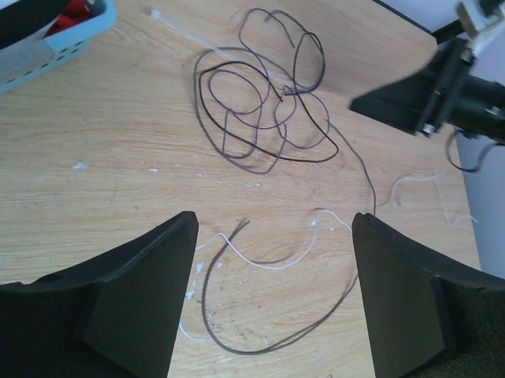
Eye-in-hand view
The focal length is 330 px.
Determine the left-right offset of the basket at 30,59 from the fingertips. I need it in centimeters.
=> From here, 15.6 centimeters to the left.
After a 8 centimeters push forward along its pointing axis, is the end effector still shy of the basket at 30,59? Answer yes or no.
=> yes
